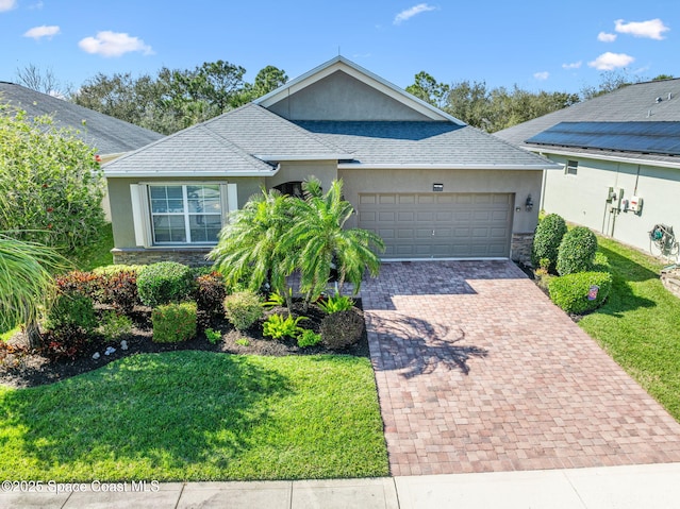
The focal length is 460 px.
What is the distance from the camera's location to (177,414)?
23.2 feet

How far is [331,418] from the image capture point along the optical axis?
7.03m

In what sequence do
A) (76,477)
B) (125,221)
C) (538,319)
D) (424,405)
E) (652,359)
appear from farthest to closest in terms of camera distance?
(125,221) → (538,319) → (652,359) → (424,405) → (76,477)

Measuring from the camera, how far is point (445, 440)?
676 centimetres

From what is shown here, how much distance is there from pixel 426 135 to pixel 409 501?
1240 centimetres

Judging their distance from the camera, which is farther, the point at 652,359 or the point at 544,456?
the point at 652,359

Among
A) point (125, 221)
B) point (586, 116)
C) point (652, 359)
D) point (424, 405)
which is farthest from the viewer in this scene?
point (586, 116)

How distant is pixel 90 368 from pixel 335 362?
4.49 meters

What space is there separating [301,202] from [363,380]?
3926 millimetres

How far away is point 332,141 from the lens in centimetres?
1504

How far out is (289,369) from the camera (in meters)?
8.42

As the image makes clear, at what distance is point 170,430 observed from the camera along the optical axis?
6.73m

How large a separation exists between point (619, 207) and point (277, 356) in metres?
13.7

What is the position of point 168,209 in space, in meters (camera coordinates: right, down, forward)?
(-4.76, -1.24, 12.91)

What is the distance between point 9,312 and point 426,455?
22.6ft

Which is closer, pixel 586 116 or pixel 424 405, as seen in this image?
pixel 424 405

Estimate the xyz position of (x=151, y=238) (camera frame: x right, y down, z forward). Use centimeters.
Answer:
(-525, -45, 1295)

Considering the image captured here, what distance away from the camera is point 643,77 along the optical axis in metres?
47.7

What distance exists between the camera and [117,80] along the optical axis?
5090 centimetres

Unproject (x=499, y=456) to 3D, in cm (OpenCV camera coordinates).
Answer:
(221, 280, 643)

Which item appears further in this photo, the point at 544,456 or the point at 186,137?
the point at 186,137

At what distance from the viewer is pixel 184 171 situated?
12.0 m

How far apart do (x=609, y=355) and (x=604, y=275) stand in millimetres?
2680
